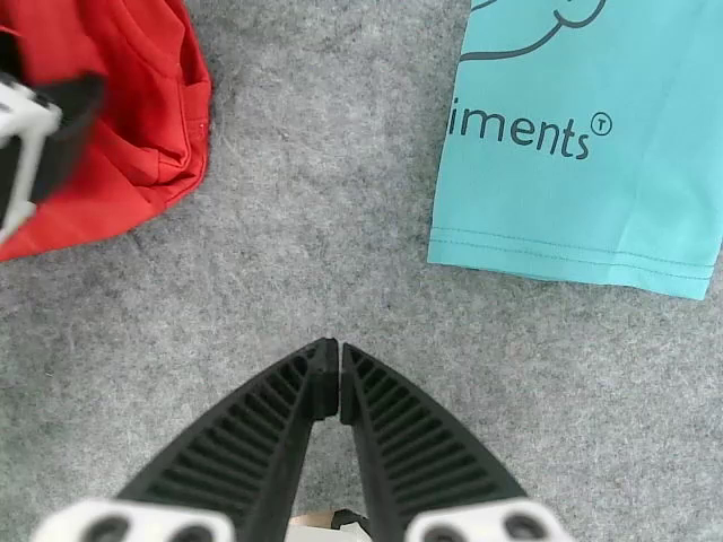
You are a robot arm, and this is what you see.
[request] From where the camera stands, is the teal printed shirt at column 576, row 123 or point column 555, row 490 closer?
1) the teal printed shirt at column 576, row 123
2) point column 555, row 490
[reply] 1
[request] Range to point column 7, row 482?
1) 58.0 centimetres
2) 27.2 centimetres
[reply] 2
[request] How far from the camera would you say the red shirt at column 113, row 123 is?
1) 16.5 centimetres
2) 23.5 centimetres
[reply] 2
